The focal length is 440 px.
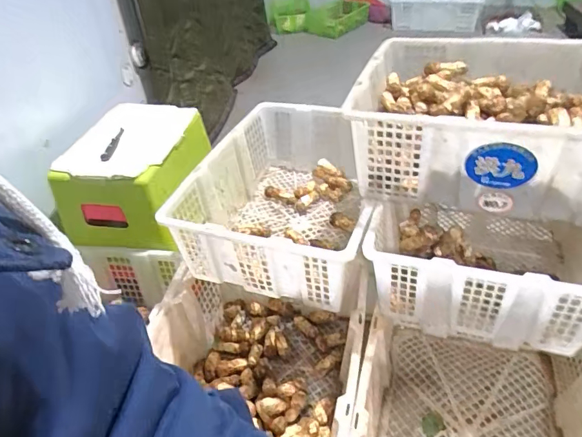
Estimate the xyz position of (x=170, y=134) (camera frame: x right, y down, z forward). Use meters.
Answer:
(-0.283, -0.196, 1.036)

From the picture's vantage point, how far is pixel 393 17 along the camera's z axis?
2.35m

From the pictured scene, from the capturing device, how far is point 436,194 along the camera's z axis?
697mm

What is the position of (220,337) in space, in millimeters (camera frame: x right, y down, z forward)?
(-146, 244, 909)

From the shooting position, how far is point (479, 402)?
77.8 centimetres

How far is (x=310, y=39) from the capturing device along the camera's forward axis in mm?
2504

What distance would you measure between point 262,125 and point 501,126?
629 mm

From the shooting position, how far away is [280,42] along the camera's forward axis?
8.162 ft

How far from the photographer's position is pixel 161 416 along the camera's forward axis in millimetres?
255

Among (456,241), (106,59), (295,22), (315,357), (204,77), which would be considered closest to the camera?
(456,241)

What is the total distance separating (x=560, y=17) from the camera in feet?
6.94

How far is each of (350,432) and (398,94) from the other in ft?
1.92

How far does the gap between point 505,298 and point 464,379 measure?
26.7 cm

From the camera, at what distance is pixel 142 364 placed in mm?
264

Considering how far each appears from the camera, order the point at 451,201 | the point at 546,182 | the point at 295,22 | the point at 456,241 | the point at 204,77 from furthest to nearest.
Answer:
the point at 295,22
the point at 204,77
the point at 456,241
the point at 451,201
the point at 546,182

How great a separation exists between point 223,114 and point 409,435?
55.87 inches

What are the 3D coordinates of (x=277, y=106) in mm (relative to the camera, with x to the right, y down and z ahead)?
(-34, -270, 1071)

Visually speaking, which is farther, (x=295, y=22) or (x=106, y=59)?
(x=295, y=22)

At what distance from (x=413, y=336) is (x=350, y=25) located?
210.3 centimetres

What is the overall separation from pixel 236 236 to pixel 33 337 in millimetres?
516

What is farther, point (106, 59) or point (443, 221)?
point (106, 59)

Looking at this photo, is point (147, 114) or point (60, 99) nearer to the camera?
point (147, 114)

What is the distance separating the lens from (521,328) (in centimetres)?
66.0
